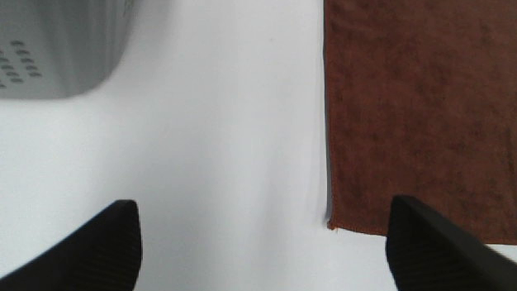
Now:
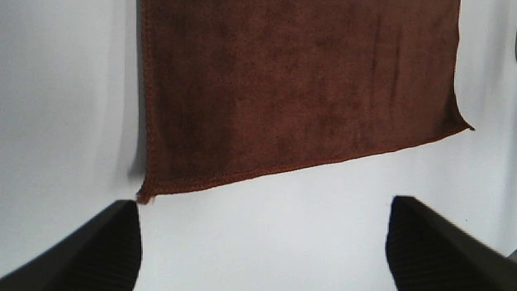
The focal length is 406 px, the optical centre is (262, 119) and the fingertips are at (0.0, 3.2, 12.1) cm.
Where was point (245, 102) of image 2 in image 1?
[395, 183]
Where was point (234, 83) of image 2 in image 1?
[386, 169]
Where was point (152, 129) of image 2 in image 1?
[334, 192]
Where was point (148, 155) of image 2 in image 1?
[333, 206]
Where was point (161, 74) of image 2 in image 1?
[339, 160]
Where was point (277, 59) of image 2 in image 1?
[417, 156]
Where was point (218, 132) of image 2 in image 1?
[377, 200]
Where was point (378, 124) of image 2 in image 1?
out of view
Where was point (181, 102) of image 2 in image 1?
[351, 177]
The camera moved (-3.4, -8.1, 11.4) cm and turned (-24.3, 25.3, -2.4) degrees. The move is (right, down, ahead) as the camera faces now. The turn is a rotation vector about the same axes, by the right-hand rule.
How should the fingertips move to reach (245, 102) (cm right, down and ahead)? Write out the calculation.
In image 1: (395, 183)
Lens distortion: small
Without the rotation = (395, 183) rotated by (24.3, -25.3, 2.4) degrees = (210, 7)
Parallax in y = 7 − 102 = -95 px
Pixels from centre = 7 − 119 = -112 px
Depth = (focal length × move down − pixels from centre × move ahead) ÷ parallax = (406 × (-8.1) − (-112) × 11.4) ÷ (-95) = (-3288.6 − (-1276.8)) ÷ (-95) = -2011.8 ÷ (-95) = 21.2 cm
Right of the camera = (x − centre x) × depth ÷ focal length = (245 − 262) × 21.2 ÷ 406 = -0.9 cm
Down from the camera = (y − centre y) × depth ÷ focal length = (102 − 119) × 21.2 ÷ 406 = -0.9 cm
From the fingertips = (right, down, depth) − fingertips = (-0.9, -0.9, 21.2) − (0.0, 3.2, 12.1) = (-0.9, -4.1, 9.1) cm
If I closed now, would that point be between the fingertips? no
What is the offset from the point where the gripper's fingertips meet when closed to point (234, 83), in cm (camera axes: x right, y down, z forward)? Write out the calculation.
In image 1: (386, 169)
Lens distortion: small
Without the rotation = (386, 169) rotated by (24.3, -25.3, 2.4) degrees = (203, -8)
Parallax in y = -8 − 83 = -91 px
Pixels from centre = -8 − 119 = -127 px
Depth = (focal length × move down − pixels from centre × move ahead) ÷ parallax = (406 × (-8.1) − (-127) × 11.4) ÷ (-91) = (-3288.6 − (-1447.8)) ÷ (-91) = -1840.8 ÷ (-91) = 20.2 cm
Right of the camera = (x − centre x) × depth ÷ focal length = (234 − 262) × 20.2 ÷ 406 = -1.4 cm
Down from the camera = (y − centre y) × depth ÷ focal length = (83 − 119) × 20.2 ÷ 406 = -1.8 cm
From the fingertips = (right, down, depth) − fingertips = (-1.4, -1.8, 20.2) − (0.0, 3.2, 12.1) = (-1.4, -5.0, 8.1) cm
If I closed now, would that point be between the fingertips? no
